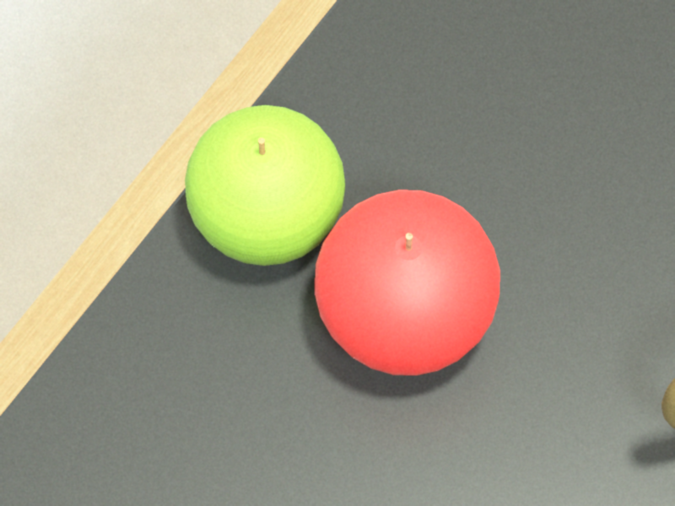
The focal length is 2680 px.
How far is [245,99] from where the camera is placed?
2.142 metres

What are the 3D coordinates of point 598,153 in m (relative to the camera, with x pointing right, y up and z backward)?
(0.104, 0.040, -1.068)

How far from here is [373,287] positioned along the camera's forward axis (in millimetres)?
980

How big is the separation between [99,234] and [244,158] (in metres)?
1.099

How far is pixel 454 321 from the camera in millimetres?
984

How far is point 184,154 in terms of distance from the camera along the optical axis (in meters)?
2.122

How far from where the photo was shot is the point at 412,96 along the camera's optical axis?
107.9 cm

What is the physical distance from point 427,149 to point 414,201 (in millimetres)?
78

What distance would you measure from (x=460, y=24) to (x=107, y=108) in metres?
0.911

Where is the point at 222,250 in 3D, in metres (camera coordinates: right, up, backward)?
(-0.044, 0.001, -1.025)

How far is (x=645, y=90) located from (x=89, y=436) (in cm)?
26.3

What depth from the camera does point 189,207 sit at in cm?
102.7

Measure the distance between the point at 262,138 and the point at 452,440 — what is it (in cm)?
13.6

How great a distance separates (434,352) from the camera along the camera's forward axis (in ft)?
3.247

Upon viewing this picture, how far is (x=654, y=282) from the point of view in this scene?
1045 millimetres

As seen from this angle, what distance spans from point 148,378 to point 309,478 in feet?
0.244

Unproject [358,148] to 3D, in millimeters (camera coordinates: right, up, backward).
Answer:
(8, 42, -1070)

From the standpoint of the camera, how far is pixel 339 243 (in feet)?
3.259
